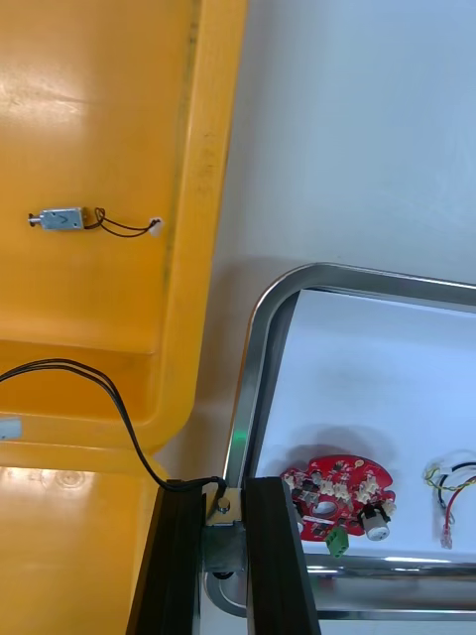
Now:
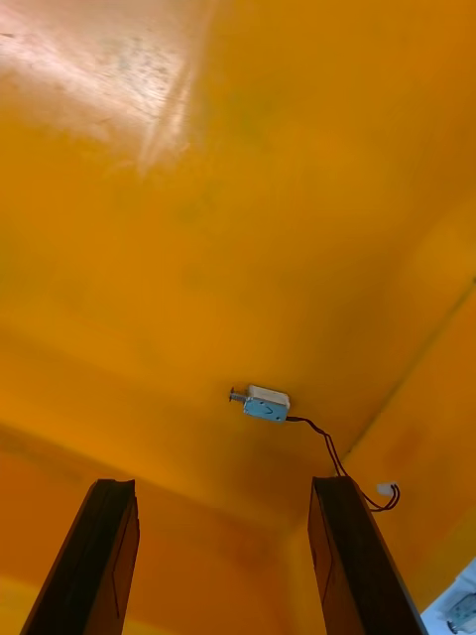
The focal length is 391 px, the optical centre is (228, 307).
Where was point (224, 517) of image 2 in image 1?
[91, 351]
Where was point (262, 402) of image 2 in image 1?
[54, 213]
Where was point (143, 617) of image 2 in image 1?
out of view
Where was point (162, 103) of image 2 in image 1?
out of view
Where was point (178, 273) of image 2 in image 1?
out of view
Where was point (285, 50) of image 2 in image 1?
out of view
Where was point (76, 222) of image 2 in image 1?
out of view
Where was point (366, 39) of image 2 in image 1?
out of view
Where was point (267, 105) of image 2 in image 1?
out of view
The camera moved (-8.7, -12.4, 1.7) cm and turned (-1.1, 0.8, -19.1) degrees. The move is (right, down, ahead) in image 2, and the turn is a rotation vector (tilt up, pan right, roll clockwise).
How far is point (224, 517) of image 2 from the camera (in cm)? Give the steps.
In image 1: (91, 351)
Lens distortion: small
Corrected for the turn = (91, 351) rotated by (1.1, -0.8, 19.1) degrees = (79, 295)
Parallax in y = 295 - 517 = -222 px
Pixels from centre = 295 - 307 = -12 px
Depth = (focal length × move down - pixels from centre × move ahead) / parallax = (391 × (-12.4) - (-12) × 1.7) / (-222) = (-4848.4 - (-20.4)) / (-222) = -4828 / (-222) = 21.7 cm
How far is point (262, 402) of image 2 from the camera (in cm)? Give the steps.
In image 1: (54, 213)
Lens distortion: small
Corrected for the turn = (54, 213) rotated by (1.1, -0.8, 19.1) degrees = (89, 151)
Parallax in y = 151 - 402 = -251 px
Pixels from centre = 151 - 307 = -156 px
Depth = (focal length × move down - pixels from centre × move ahead) / parallax = (391 × (-12.4) - (-156) × 1.7) / (-251) = (-4848.4 - (-265.2)) / (-251) = -4583.2 / (-251) = 18.3 cm
